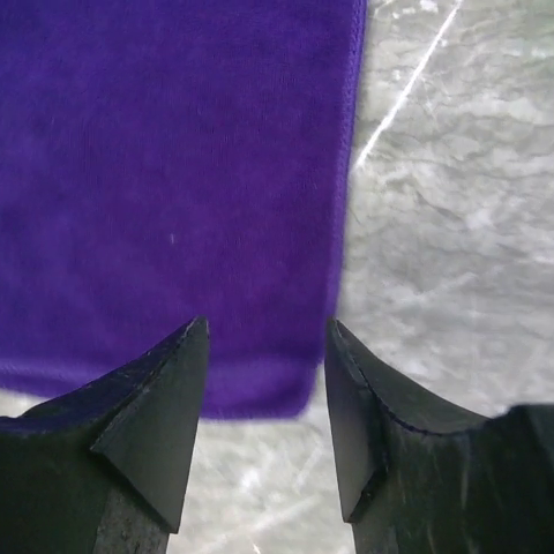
Prompt: How far should I advance the hand so its fingertips are level with the purple cloth at (126, 166)? (in millimeters) A rough figure will do. Spell it out.
Response: one hundred two millimetres

Prompt: How far do I need to slide sideways to line up with the purple cloth at (126, 166)? (in millimeters) A rough figure will do. Spell it out.
Response: left seventy-one millimetres

